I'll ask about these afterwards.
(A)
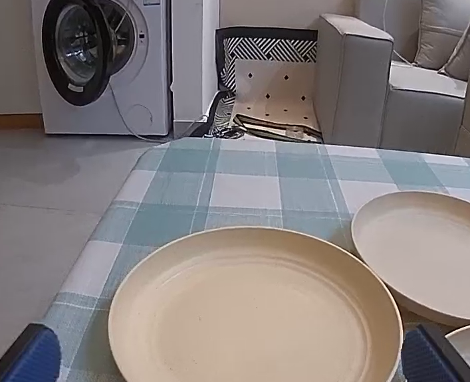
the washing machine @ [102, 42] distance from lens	1.30 m.
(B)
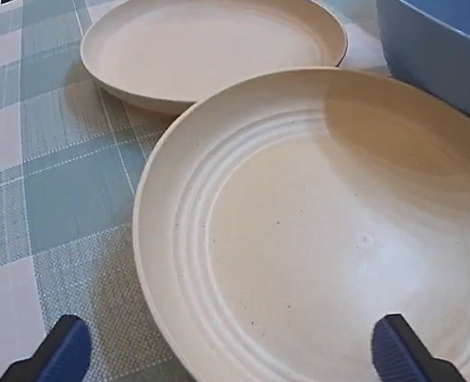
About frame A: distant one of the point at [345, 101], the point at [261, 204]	The point at [345, 101].
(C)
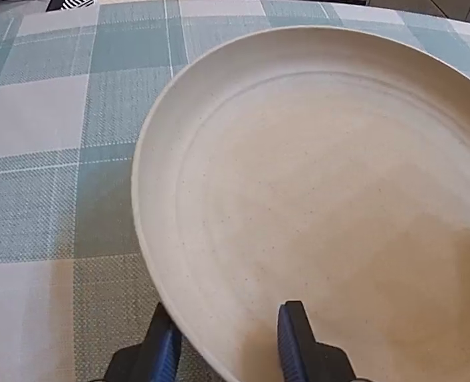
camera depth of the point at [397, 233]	0.16 m.
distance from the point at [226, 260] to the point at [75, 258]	0.09 m.
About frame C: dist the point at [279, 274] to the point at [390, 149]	0.09 m.
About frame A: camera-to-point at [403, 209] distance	0.40 m.
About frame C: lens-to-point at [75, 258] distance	0.19 m.
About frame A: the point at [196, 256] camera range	0.33 m.
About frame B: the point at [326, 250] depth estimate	0.18 m.
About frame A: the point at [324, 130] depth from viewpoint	1.61 m.
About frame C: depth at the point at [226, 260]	0.14 m.
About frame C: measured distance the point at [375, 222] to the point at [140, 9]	0.29 m.
